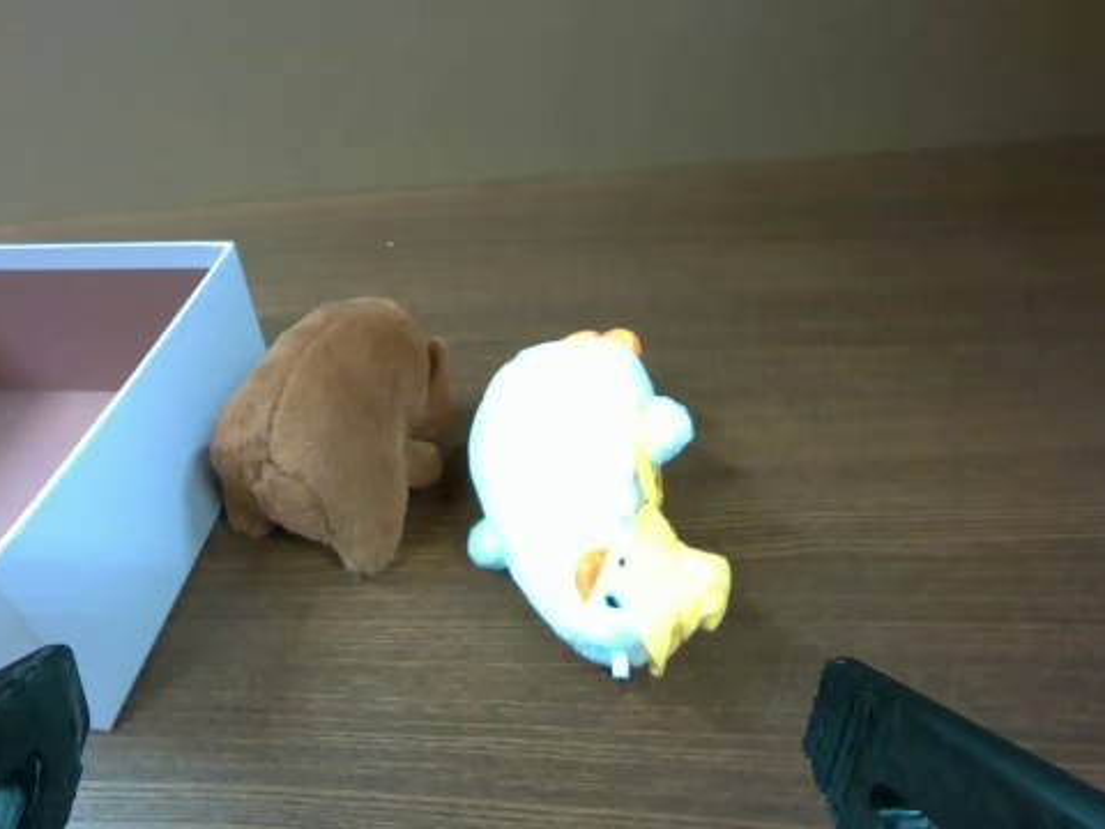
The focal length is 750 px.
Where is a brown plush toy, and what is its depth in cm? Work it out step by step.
Position in the image: (337, 415)
Edges: (285, 527), (404, 309)
Size in the image = sqrt((404 - 285)**2 + (527 - 309)**2) = 248 px
True size ~ 9.9 cm
Distance from the camera = focal length * true size / size in the image = 750 * 9.9 / 248 = 29.9 cm
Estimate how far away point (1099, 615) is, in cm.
26.2
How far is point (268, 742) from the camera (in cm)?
25.3
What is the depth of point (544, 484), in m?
0.264
